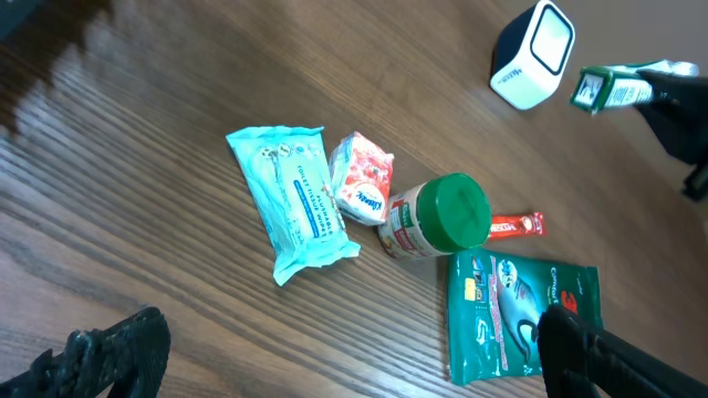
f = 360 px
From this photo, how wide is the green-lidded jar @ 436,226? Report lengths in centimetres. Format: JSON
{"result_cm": 6.2}
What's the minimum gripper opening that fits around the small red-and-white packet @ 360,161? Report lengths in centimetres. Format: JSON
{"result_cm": 5.6}
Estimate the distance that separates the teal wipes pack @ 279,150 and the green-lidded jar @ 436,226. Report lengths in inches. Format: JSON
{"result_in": 5.4}
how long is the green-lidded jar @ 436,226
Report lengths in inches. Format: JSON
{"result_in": 4.0}
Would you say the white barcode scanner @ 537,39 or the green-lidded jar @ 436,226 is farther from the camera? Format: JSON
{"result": "white barcode scanner"}
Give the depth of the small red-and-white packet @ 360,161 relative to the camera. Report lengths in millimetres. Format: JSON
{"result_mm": 318}
